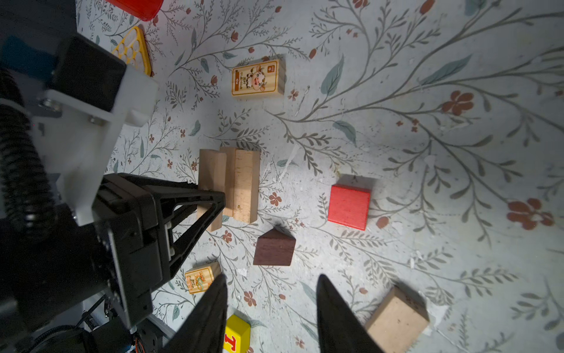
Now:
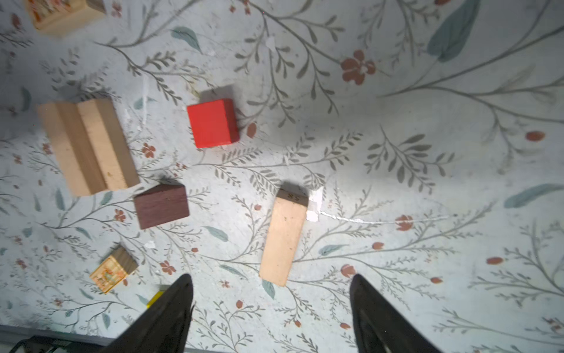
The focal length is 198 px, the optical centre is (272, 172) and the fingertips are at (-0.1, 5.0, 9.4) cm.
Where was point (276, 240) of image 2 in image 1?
[380, 336]
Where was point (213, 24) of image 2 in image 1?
[375, 128]
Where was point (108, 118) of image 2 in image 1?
[255, 167]
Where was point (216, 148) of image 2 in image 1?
[343, 225]
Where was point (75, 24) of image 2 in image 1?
[258, 96]
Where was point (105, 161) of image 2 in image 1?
[240, 197]
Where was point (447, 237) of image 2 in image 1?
out of view
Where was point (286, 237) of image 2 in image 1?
[393, 339]
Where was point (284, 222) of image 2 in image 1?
[396, 324]
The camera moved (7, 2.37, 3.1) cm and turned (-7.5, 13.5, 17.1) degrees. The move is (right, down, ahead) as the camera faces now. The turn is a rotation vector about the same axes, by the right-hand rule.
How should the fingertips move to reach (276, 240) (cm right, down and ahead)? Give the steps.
In image 1: (380, 336)
Lens distortion: small
Without the rotation = (380, 336) rotated by (7.5, -13.5, -17.1) degrees = (351, 258)
Disparity in x = 351 - 276 = 75 px
Pixels from centre = 351 - 272 = 79 px
Depth = (focal length * move right - pixels from centre * move ahead) / disparity = (198 * 7 - 79 * 3.1) / 75 = (1386 - 244.9) / 75 = 1141.1 / 75 = 15.2 cm
Right of the camera ~ 0.3 cm
Down from the camera ~ 4.9 cm
Offset = (right, down, depth) - fingertips = (0.3, 4.9, 15.2) - (-0.1, 5.0, 9.4) = (0.4, -0.1, 5.8) cm
Between the fingers? no
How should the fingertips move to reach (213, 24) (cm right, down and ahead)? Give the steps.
In image 1: (375, 128)
Lens distortion: small
Without the rotation = (375, 128) rotated by (7.5, -13.5, -17.1) degrees = (305, 84)
Disparity in x = 305 - 213 = 92 px
Pixels from centre = 305 - 272 = 33 px
Depth = (focal length * move right - pixels from centre * move ahead) / disparity = (198 * 7 - 33 * 3.1) / 92 = (1386 - 102.3) / 92 = 1283.7 / 92 = 14.0 cm
Right of the camera ~ -4.1 cm
Down from the camera ~ -9.8 cm
Offset = (right, down, depth) - fingertips = (-4.1, -9.8, 14.0) - (-0.1, 5.0, 9.4) = (-4.0, -14.8, 4.6) cm
Between the fingers? no
